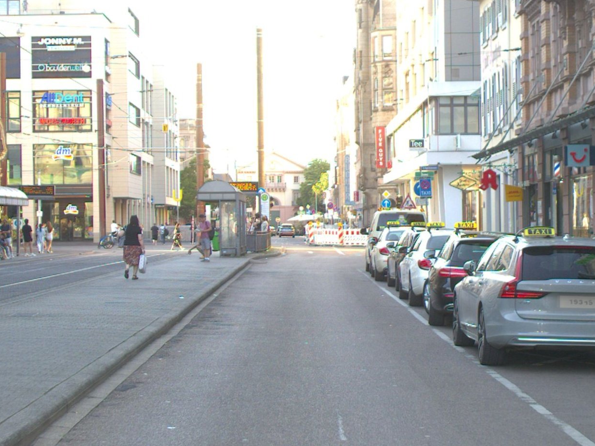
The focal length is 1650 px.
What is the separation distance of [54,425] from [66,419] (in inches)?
21.8

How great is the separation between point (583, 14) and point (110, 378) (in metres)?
29.0

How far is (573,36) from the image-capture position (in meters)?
45.1

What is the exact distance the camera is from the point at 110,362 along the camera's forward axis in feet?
54.1

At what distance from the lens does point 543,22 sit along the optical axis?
166ft

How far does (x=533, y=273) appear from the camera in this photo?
17.6 m

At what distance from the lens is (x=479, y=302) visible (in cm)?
2045

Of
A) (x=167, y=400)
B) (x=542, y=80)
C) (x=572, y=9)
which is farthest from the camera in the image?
(x=542, y=80)

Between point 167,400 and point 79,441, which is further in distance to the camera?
point 167,400

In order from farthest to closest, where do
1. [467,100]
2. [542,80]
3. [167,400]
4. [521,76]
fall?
[467,100]
[521,76]
[542,80]
[167,400]

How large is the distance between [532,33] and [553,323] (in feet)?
121

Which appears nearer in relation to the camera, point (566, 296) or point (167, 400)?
point (167, 400)

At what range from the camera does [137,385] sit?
15.8m

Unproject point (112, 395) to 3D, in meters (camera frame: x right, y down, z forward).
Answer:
(-1.65, 1.52, 14.66)

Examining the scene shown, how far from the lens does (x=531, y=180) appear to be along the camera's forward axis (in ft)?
176

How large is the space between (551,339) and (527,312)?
1.25ft

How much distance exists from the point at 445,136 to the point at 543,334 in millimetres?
60983

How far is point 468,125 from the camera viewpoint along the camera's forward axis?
7820cm

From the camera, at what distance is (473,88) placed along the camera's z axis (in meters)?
77.9

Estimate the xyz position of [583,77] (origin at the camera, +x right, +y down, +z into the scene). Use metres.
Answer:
(7.24, -3.65, 41.82)

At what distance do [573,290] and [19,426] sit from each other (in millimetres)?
7806

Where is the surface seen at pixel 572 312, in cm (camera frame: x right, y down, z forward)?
(291, 94, 1745)
